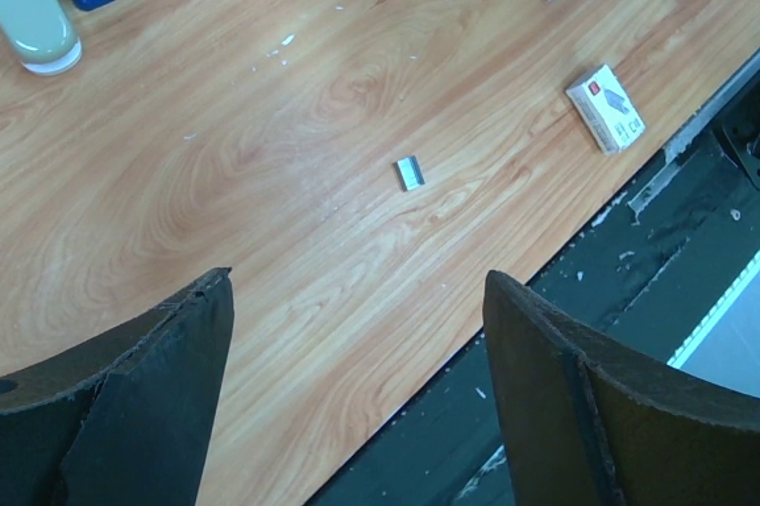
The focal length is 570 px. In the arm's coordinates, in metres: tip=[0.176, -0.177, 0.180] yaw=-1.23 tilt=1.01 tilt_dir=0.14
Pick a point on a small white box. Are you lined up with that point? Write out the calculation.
Small white box: at (597, 95)
Where the gripper would land, going straight down: (258, 268)
Error right in the image: about 0.219 m
Error up in the image: about 0.117 m
Image right, in the arm's axes = (cos(yaw), sin(yaw)) = (cos(-1.23), sin(-1.23)) = (0.334, -0.942)
Image up, in the arm's axes = (-sin(yaw), cos(yaw)) = (0.942, 0.334)
Move = error right * image right + error up * image up = 0.219 * (0.334, -0.942) + 0.117 * (0.942, 0.334) = (0.183, -0.167) m
Target = tip + move = (0.176, -0.177) + (0.183, -0.167) = (0.359, -0.344) m
Distance to move = sqrt(0.183^2 + (-0.167)^2) = 0.248 m
Lined up (within 0.02 m)? 0.248 >= 0.02, so no
